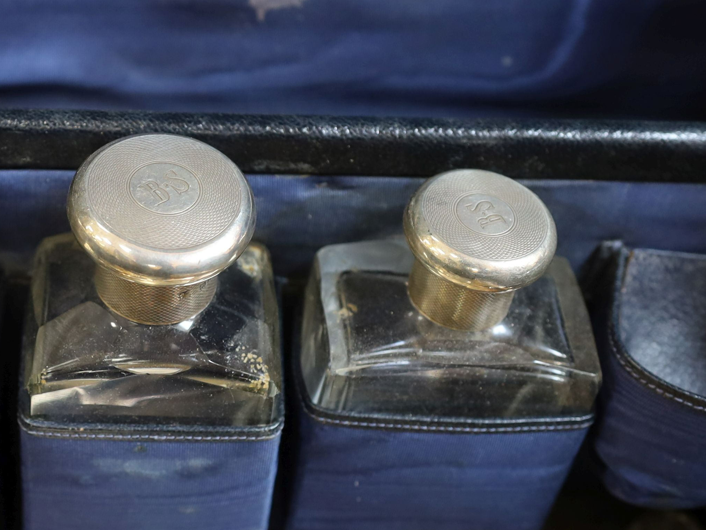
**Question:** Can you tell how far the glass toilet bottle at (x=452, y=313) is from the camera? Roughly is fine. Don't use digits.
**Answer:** Three hundred sixty-two millimetres

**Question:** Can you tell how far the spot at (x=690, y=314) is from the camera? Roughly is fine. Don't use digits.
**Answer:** Three hundred ninety-seven millimetres

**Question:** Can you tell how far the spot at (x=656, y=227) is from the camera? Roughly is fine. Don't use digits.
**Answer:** Three hundred ninety-nine millimetres

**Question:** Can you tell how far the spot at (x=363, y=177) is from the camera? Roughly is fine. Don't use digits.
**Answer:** Three hundred eighty-nine millimetres

